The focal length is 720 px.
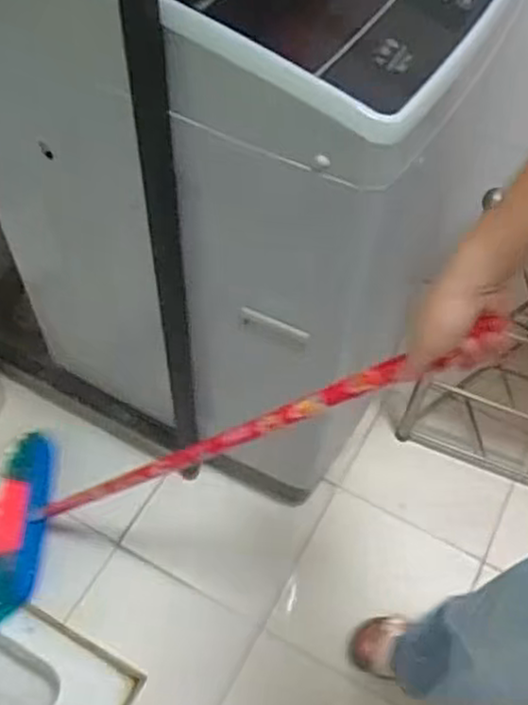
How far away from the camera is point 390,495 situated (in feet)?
4.421

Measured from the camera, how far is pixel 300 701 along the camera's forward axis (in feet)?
3.823

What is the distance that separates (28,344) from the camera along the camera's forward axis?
134.3cm

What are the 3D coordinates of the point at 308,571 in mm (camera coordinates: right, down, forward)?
(80, 388, 1275)

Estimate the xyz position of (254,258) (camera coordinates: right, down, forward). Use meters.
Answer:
(-0.012, -0.137, 1.064)

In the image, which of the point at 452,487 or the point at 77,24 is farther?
the point at 452,487

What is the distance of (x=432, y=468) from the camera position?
1.374m

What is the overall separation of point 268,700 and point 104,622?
0.987 ft

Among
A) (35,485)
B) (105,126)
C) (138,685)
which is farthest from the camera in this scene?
(35,485)

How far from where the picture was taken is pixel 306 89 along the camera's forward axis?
606 mm

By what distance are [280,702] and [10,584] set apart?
0.492 m

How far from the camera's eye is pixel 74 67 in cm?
79.8

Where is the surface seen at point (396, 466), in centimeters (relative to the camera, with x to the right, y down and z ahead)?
(25.5, 21.9, 137.5)

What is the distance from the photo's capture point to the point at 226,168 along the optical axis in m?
0.922

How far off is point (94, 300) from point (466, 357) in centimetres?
69.8

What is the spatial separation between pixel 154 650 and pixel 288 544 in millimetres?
286

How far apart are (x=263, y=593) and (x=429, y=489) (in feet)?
1.208

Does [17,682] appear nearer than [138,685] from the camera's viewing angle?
No

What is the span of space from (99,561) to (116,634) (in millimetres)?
125

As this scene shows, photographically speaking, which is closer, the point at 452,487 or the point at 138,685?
the point at 138,685

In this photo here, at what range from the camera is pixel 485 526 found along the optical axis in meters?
1.318

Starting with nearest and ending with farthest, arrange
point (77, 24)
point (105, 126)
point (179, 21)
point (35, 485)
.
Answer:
point (179, 21), point (77, 24), point (105, 126), point (35, 485)

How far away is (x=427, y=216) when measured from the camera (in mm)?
1319
